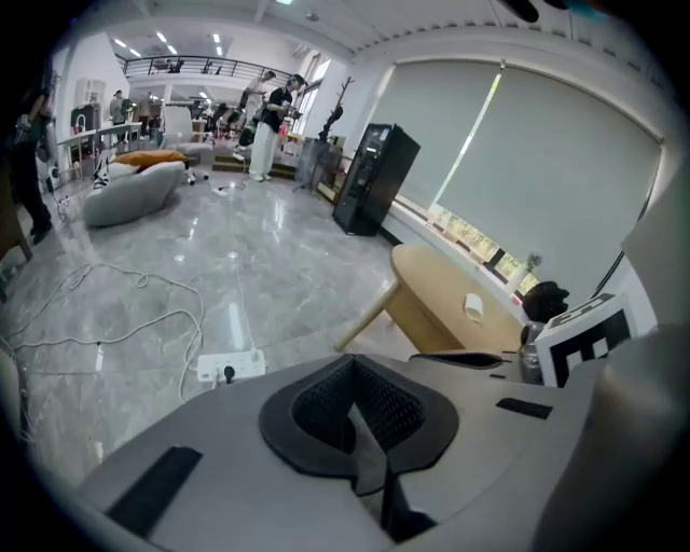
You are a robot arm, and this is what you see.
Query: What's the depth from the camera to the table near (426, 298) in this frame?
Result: It's roughly 319 mm from the lens.
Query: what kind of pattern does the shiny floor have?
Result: grey marble-like veining
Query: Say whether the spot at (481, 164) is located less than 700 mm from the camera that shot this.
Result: no
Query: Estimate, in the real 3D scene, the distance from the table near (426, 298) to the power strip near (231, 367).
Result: Roughly 579 mm in a straight line.
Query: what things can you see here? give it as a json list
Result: ["power strip", "cable", "wooden table", "black cabinet", "window blinds", "grey sofa", "orange cushion", "people", "railing", "gripper"]
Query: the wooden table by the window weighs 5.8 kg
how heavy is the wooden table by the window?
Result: 5.8 kg
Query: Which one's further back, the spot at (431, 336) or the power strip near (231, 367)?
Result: Probably the power strip near (231, 367).
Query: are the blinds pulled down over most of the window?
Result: yes, they are
